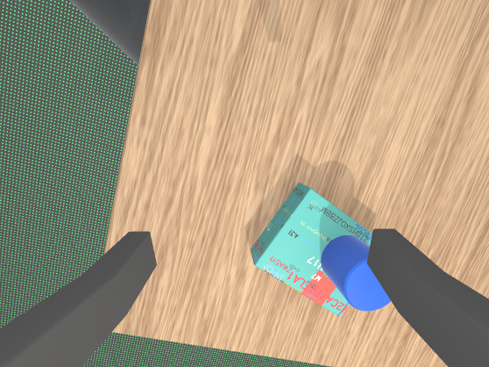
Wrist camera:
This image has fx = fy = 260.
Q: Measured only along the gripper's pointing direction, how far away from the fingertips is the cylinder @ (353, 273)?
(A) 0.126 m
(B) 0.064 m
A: B
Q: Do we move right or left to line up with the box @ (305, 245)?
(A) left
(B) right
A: B
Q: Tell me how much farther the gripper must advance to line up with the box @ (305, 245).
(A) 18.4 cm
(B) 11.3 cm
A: B
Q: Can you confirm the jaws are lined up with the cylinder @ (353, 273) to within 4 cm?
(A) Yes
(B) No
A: B
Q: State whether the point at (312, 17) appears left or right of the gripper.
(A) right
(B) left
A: A
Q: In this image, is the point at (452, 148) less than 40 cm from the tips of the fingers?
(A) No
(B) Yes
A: B
